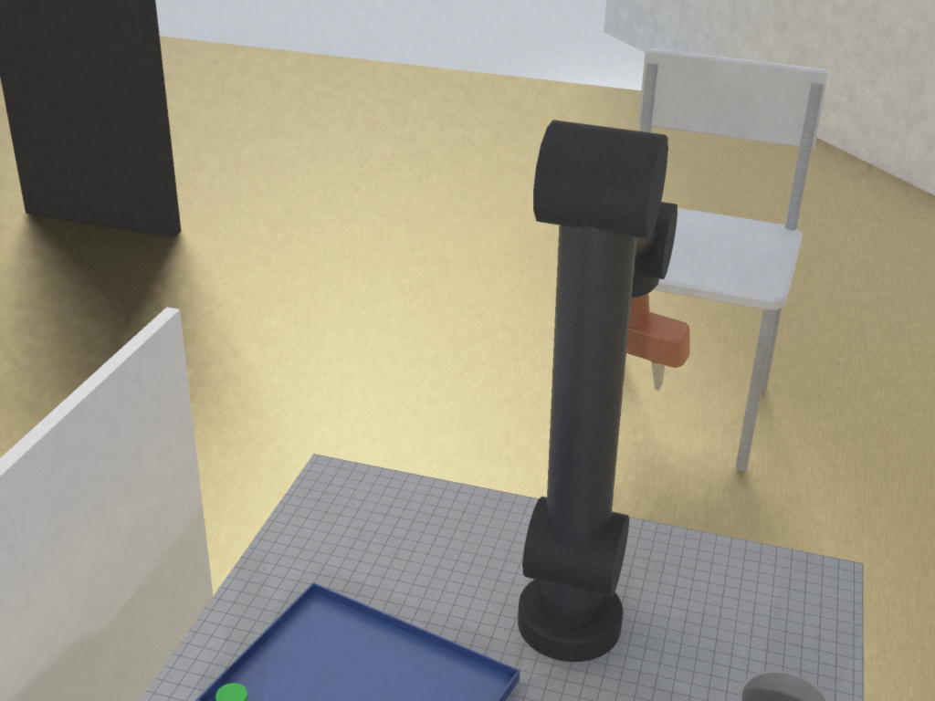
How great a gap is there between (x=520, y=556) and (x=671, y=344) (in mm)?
329

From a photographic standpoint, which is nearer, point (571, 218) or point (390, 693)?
point (571, 218)

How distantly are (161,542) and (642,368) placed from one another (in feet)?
5.686

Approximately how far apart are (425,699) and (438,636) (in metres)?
0.083

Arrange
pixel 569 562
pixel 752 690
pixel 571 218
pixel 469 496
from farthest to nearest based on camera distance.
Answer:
pixel 469 496, pixel 569 562, pixel 752 690, pixel 571 218

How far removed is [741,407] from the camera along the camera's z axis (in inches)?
116.40

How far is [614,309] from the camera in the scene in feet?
3.490

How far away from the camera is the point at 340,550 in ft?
4.783

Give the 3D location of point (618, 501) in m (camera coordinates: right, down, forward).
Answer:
(0.342, 0.342, 2.609)

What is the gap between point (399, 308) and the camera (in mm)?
3368

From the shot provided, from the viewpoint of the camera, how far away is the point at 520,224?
153.45 inches

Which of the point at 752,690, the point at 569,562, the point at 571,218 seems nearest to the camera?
the point at 571,218

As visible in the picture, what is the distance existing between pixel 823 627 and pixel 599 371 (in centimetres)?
49.9

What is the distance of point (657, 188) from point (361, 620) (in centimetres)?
63.9

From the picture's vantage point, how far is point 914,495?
2657 mm

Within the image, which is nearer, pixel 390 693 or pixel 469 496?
pixel 390 693

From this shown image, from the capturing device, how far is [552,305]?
3.406 metres

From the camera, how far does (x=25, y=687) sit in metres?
1.376

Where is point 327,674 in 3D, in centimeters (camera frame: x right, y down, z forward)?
(-15.5, 35.8, 127.5)

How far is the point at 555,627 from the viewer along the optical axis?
130.2cm

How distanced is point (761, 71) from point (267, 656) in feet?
6.245

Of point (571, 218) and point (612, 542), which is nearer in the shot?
point (571, 218)

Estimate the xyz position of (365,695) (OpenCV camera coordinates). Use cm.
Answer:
(-11.0, 37.4, 124.9)
